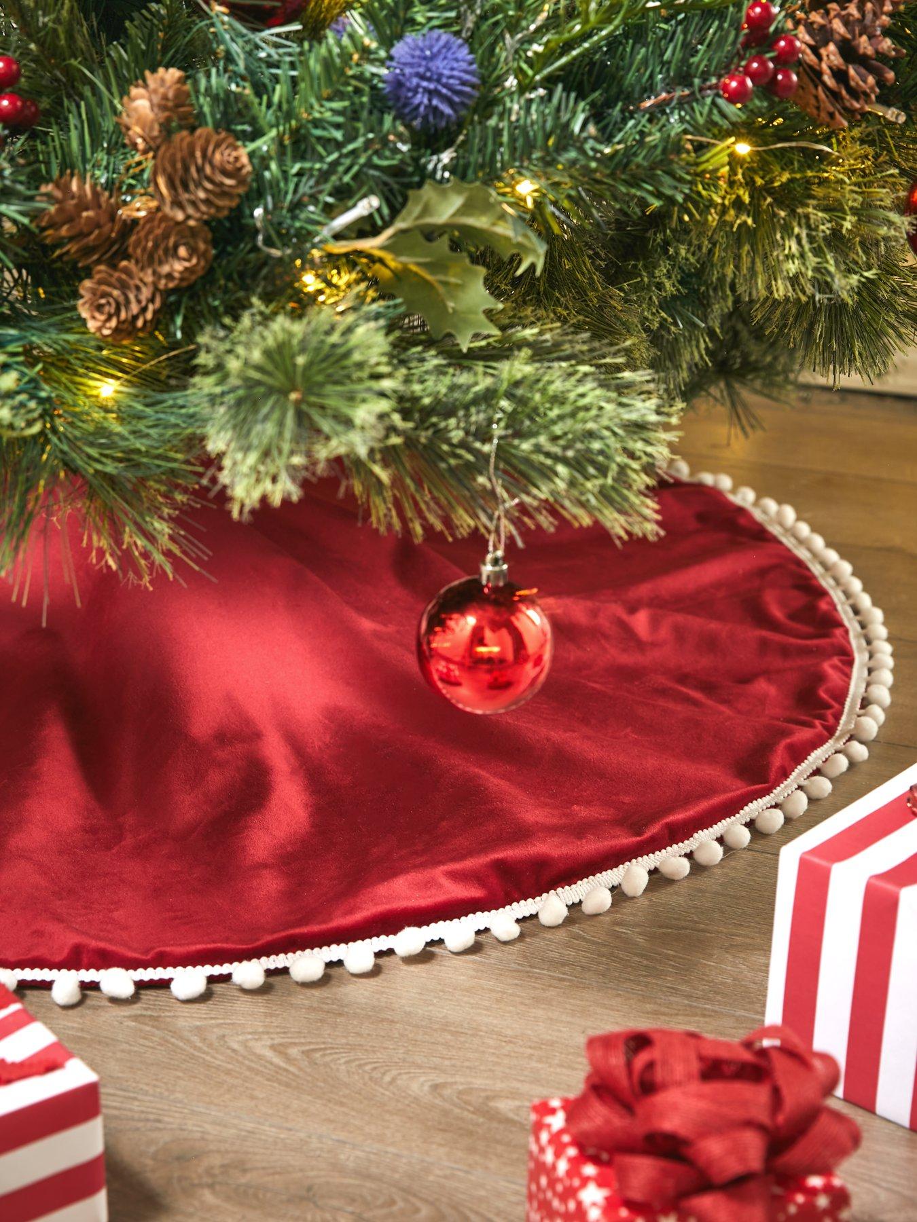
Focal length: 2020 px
Prompt: please estimate depth for the green holly leaf at (445,268)
Response: Roughly 36.7 inches.

Prompt: Range to the blue pom pom ornament at (430,79)?
Response: Close to 34.9 inches.

Prompt: Estimate the camera's range to the pine cone at (200,175).
Response: 34.4 inches.

